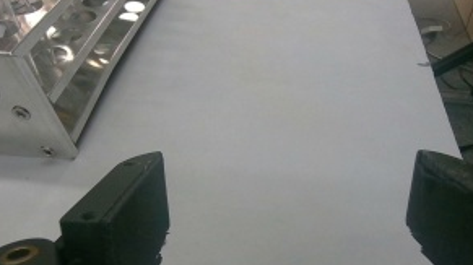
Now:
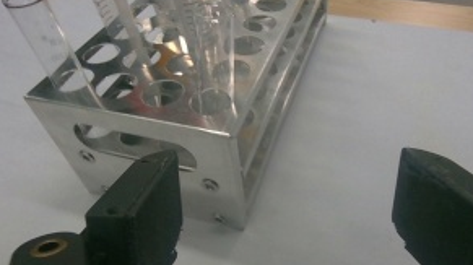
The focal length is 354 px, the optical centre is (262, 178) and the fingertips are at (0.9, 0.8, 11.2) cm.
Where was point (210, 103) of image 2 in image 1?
out of view
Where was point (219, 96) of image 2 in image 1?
[8, 25]
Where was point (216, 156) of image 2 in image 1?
[10, 78]
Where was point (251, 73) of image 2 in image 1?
[45, 4]
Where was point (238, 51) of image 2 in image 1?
out of view
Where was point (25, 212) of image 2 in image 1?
out of view
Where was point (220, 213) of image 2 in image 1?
[47, 145]
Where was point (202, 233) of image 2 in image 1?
[34, 166]
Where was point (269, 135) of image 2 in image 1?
[94, 76]
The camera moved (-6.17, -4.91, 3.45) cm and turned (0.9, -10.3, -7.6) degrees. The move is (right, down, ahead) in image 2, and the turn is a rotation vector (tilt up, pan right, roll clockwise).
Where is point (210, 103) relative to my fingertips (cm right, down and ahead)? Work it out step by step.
Match in image 1: out of view, so can't triangulate
Depth by eye ~ 15.3 cm
Right of the camera = (x - centre x) * depth / focal length = (210 - 262) * 15.3 / 354 = -2.2 cm
Down from the camera = (y - centre y) * depth / focal length = (103 - 178) * 15.3 / 354 = -3.2 cm
From the fingertips = (right, down, depth) - fingertips = (-2.2, -3.2, 15.3) - (0.9, 0.8, 11.2) = (-3.1, -4.0, 4.1) cm
Would the fingertips close on that exact spot? no
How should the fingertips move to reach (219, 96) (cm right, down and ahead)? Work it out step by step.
Match in image 1: (8, 25)
Lens distortion: small
With the camera's turn undone = (8, 25) rotated by (-0.9, 10.3, 7.6) degrees = (114, 21)
Parallax in x = 114 - 219 = -105 px
Pixels from centre = 114 - 262 = -148 px
Depth = (focal length * move right - pixels from centre * move ahead) / parallax = (354 * (-6.17) - (-148) * 3.45) / (-105) = (-2184.18 - (-510.6)) / (-105) = -1673.58 / (-105) = 15.9 cm
Right of the camera = (x - centre x) * depth / focal length = (219 - 262) * 15.9 / 354 = -1.9 cm
Down from the camera = (y - centre y) * depth / focal length = (96 - 178) * 15.9 / 354 = -3.7 cm
From the fingertips = (right, down, depth) - fingertips = (-1.9, -3.7, 15.9) - (0.9, 0.8, 11.2) = (-2.8, -4.5, 4.7) cm
Would the fingertips close on that exact spot? no
